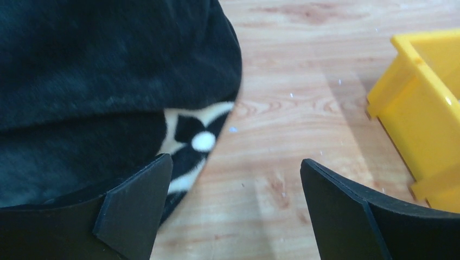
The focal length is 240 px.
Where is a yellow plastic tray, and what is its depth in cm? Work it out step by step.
Pixel: (414, 95)
Endpoints: (413, 33), (413, 193)
Size in the image = 193 - 33 = 160 px
Actual size: about 14.2 cm
Depth = focal length * actual size / size in the image = 240 * 14.2 / 160 = 21.3 cm
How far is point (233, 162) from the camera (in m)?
0.231
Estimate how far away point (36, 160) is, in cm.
12.9
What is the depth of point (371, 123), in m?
0.250
